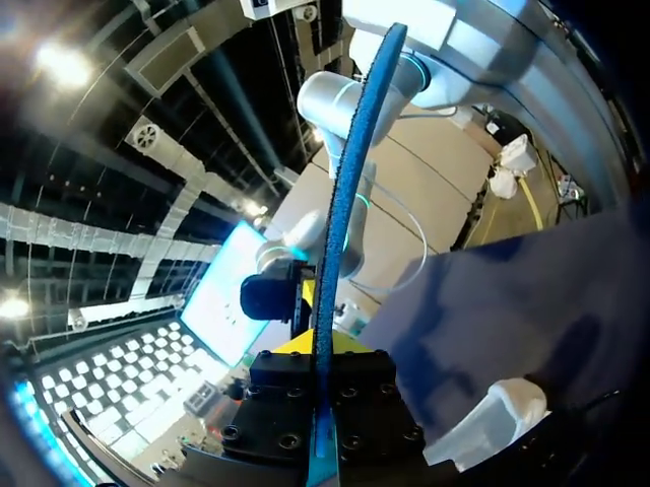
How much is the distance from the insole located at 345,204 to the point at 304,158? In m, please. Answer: 7.75 metres
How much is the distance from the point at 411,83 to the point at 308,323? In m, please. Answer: 0.52 metres
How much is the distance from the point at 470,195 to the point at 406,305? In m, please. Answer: 2.22 metres
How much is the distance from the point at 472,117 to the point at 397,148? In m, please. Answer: 1.13 metres
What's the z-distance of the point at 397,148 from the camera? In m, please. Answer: 2.16 metres
